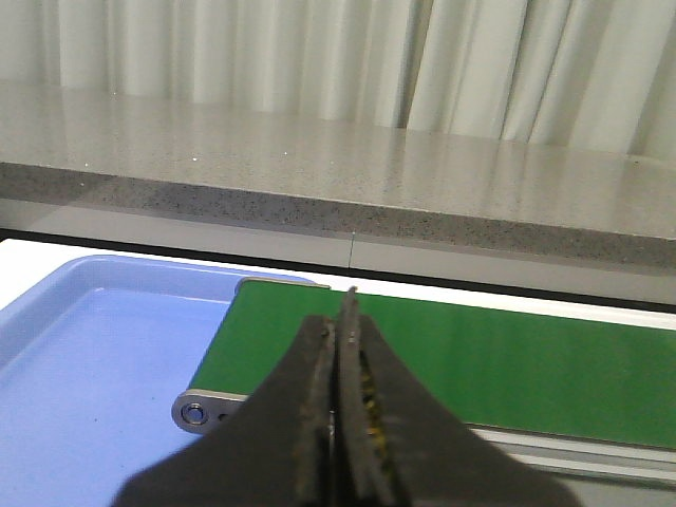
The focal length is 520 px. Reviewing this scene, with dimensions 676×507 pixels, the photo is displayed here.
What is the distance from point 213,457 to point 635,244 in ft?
2.117

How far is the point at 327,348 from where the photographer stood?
0.104m

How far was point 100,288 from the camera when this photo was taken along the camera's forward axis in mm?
526

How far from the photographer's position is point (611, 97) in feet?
3.777

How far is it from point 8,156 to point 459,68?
0.881m

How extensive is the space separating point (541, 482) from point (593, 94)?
4.134 feet

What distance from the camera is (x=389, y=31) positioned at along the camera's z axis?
3.598ft

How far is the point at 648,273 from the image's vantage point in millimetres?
618

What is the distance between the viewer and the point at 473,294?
62.2 centimetres

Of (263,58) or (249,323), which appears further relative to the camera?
(263,58)

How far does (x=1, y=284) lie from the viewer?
1.706ft

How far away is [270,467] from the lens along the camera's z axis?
0.061 meters

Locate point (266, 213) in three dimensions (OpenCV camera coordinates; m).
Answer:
(-0.085, -0.019, 0.609)

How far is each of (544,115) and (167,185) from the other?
88.1cm

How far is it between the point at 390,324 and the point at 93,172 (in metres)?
0.401

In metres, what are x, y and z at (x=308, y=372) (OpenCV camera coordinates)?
(-0.005, 0.025, 0.090)

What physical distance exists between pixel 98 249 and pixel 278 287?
307 mm

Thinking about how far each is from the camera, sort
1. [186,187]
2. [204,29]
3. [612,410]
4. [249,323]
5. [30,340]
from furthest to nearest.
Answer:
[204,29]
[186,187]
[30,340]
[249,323]
[612,410]

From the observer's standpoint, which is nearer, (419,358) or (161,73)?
(419,358)

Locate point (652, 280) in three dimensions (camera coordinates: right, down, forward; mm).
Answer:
(373, 60, 622)

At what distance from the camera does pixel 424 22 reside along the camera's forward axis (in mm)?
1102

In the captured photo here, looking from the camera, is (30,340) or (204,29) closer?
(30,340)

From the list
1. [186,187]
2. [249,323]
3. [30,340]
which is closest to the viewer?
[249,323]
